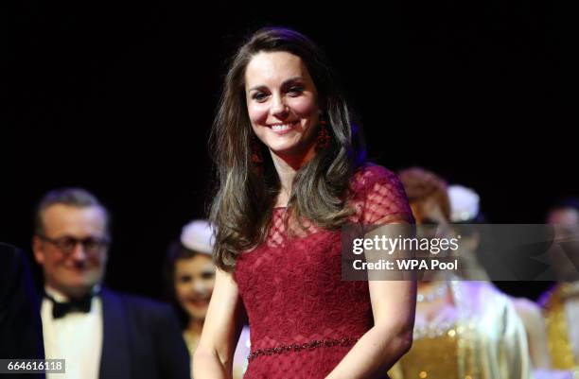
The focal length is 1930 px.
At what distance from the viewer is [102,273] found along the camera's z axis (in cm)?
966

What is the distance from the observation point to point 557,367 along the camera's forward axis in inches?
427

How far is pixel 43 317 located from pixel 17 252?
393 centimetres

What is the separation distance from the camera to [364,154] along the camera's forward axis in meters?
5.32

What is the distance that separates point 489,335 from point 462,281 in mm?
331

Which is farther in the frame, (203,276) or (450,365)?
(203,276)

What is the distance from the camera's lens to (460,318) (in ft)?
30.2

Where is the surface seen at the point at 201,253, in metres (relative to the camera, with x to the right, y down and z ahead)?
(-0.49, 0.36, 10.90)

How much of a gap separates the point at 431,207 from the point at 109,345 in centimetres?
168

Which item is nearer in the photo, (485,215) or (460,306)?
(460,306)

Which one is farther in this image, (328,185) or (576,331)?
(576,331)

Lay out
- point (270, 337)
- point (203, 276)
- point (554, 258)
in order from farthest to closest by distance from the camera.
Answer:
point (203, 276)
point (554, 258)
point (270, 337)

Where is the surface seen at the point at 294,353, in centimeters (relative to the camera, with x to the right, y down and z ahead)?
(1, 42, 491)

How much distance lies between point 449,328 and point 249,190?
13.0 feet

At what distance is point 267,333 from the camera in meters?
5.05

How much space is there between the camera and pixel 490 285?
31.7ft

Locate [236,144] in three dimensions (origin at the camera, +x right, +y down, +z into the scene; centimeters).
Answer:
(-15, -13, 552)

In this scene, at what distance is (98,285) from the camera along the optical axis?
381 inches

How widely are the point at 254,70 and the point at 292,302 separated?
0.71 m

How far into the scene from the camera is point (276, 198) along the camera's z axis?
5359 millimetres

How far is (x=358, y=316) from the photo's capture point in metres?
4.92

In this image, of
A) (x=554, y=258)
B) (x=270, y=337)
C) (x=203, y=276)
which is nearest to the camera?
(x=270, y=337)

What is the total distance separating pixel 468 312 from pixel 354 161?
13.6 ft
